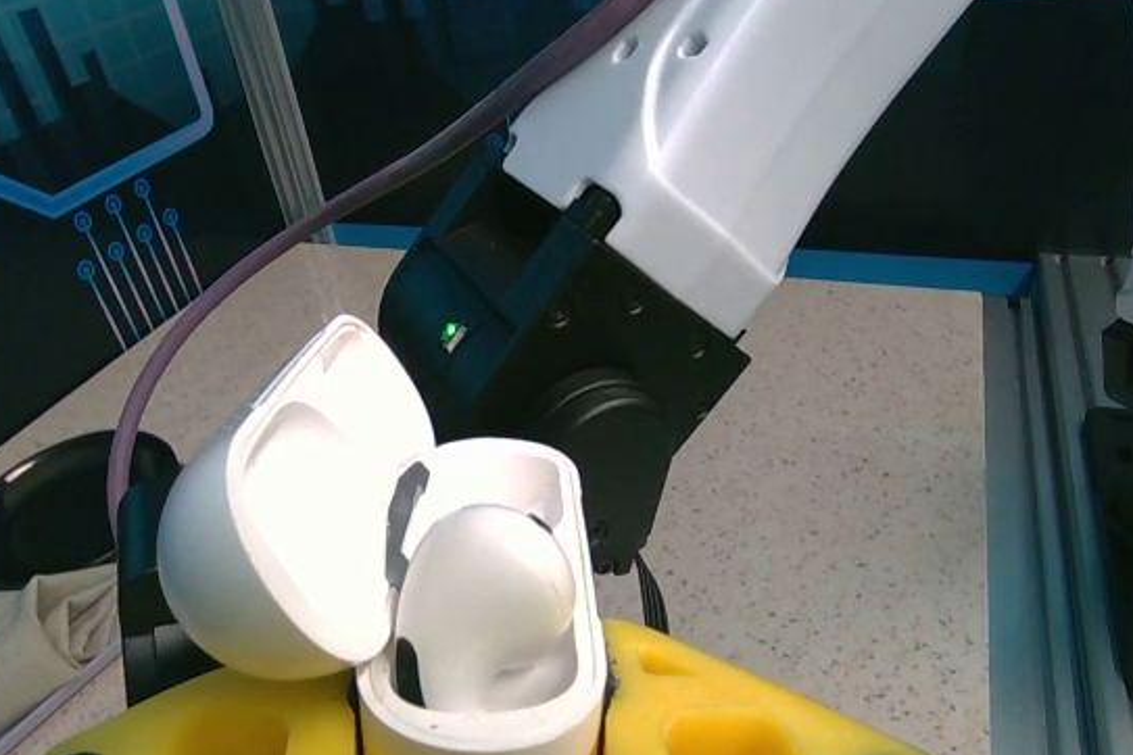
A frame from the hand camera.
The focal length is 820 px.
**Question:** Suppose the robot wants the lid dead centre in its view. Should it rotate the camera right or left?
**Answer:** left

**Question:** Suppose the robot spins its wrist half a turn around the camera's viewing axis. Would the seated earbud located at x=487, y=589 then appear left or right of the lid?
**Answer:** left

